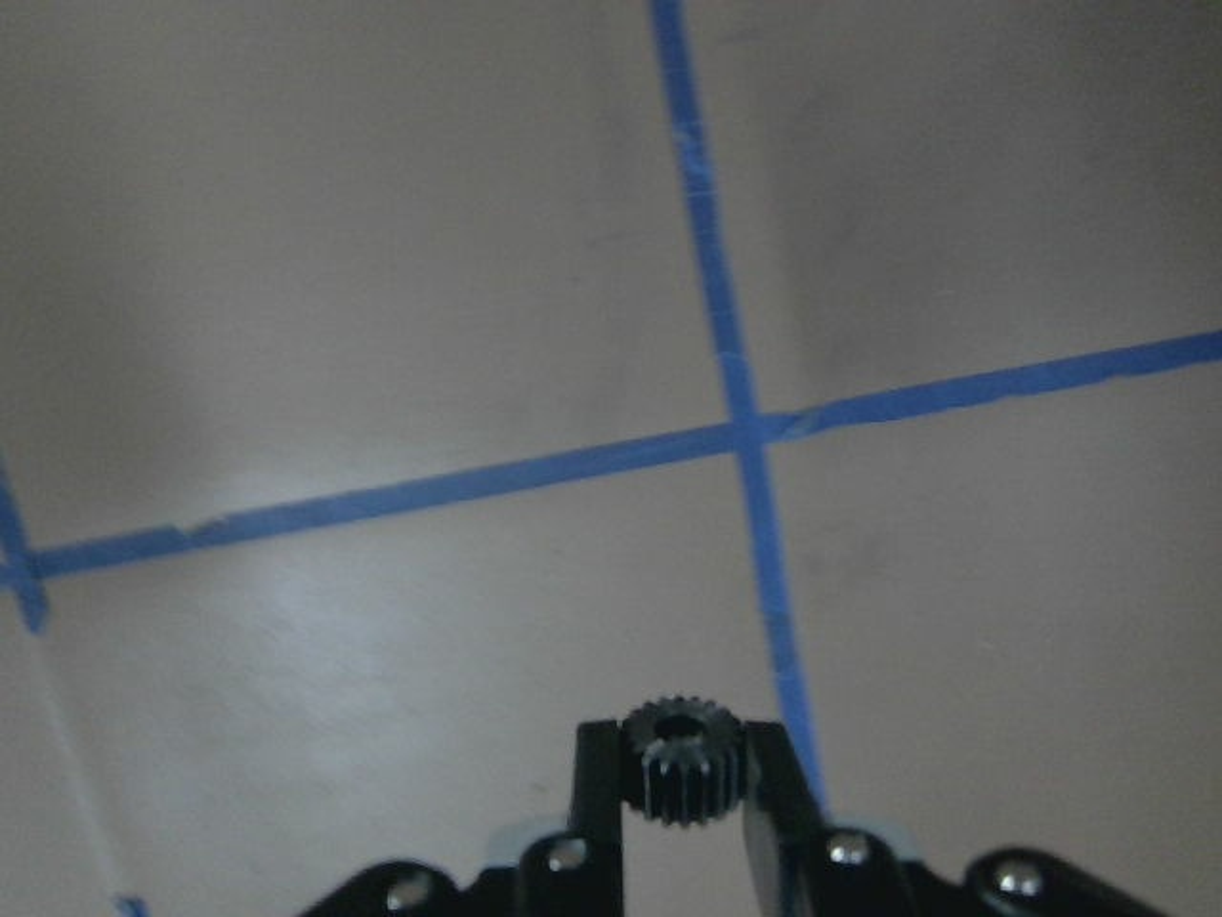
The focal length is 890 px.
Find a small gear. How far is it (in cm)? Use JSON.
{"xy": [684, 774], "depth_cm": 14.4}
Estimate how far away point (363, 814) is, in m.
0.317
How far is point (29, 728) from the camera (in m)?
0.308
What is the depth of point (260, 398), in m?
0.289
